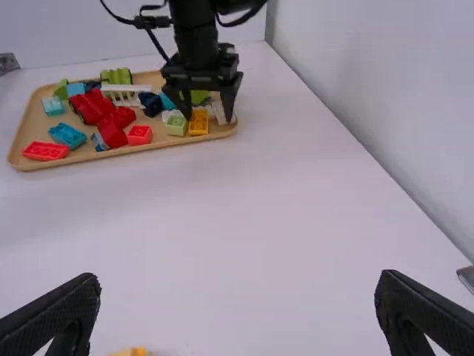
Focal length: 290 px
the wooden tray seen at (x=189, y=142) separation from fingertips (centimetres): 42
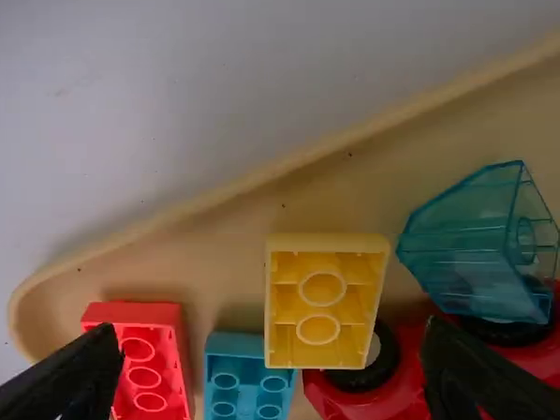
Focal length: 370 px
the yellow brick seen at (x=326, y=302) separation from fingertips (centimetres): 2
